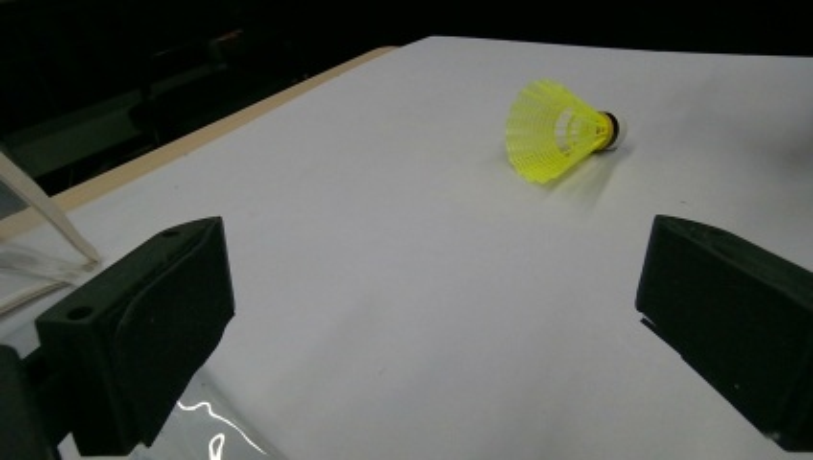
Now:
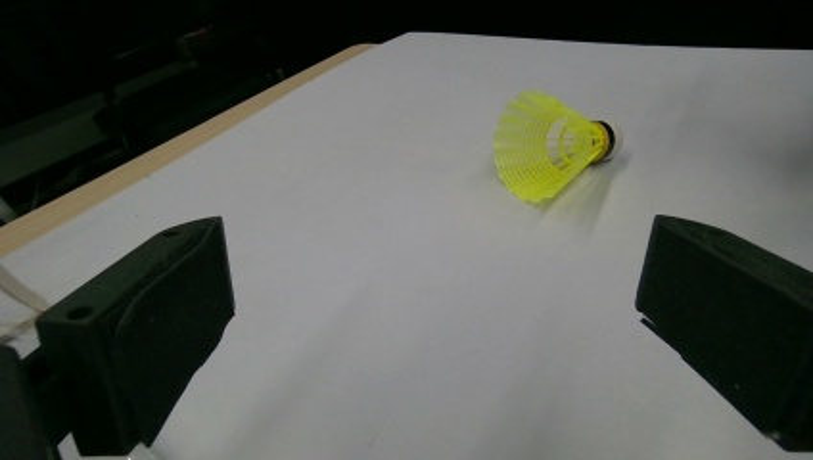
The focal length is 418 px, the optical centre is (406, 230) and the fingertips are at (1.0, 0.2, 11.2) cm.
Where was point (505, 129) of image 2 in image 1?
[516, 117]
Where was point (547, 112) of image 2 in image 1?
[556, 101]
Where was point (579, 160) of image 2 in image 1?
[584, 147]
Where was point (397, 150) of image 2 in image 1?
[414, 138]
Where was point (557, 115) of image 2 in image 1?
[565, 105]
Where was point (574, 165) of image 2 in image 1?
[579, 152]
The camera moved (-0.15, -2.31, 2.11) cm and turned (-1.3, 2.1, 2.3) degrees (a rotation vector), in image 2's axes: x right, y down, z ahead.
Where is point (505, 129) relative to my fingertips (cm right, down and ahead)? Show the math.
In image 1: (516, 117)
Lens distortion: small
Corrected for the turn = (516, 117) rotated by (1.3, -2.1, -2.3) degrees = (496, 104)
Disparity in y = 104 - 129 = -25 px
Pixels from centre = 104 - 230 = -126 px
Depth = (focal length × move down - pixels from centre × move ahead) / disparity = (418 × (-2.31) - (-126) × 2.11) / (-25) = (-965.58 - (-265.86)) / (-25) = -699.72 / (-25) = 28.0 cm
Right of the camera = (x - centre x) × depth / focal length = (505 - 406) × 28.0 / 418 = 6.6 cm
Down from the camera = (y - centre y) × depth / focal length = (129 - 230) × 28.0 / 418 = -6.8 cm
Offset = (right, down, depth) - fingertips = (6.6, -6.8, 28.0) - (1.0, 0.2, 11.2) = (5.6, -7.0, 16.8) cm
Is that point where the fingertips would close? no
